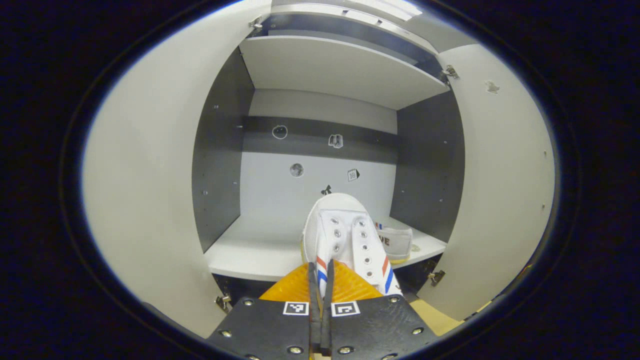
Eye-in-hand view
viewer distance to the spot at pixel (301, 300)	2.7 in
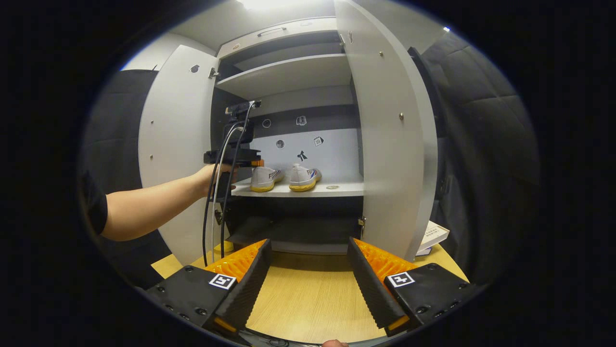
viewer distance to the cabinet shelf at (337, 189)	15.9 in
